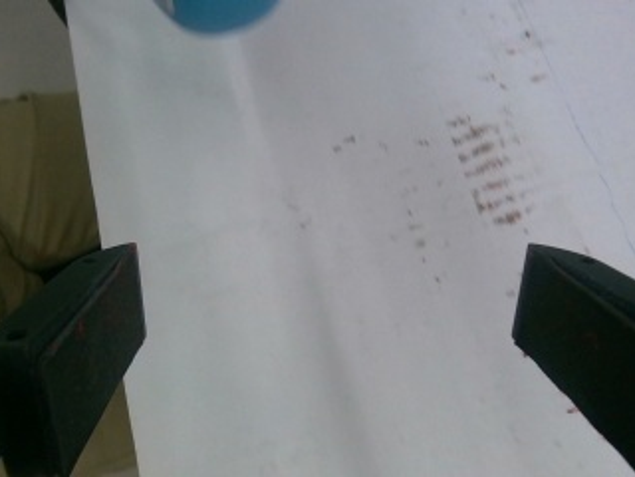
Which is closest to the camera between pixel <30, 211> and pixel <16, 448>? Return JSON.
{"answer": "pixel <16, 448>"}
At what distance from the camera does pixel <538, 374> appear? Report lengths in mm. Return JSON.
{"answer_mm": 242}
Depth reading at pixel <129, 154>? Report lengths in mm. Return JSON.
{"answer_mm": 263}
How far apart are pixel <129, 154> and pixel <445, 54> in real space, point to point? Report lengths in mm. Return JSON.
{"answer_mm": 211}
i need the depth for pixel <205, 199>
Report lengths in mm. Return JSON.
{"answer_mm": 259}
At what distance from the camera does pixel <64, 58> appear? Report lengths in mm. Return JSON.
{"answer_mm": 1016}
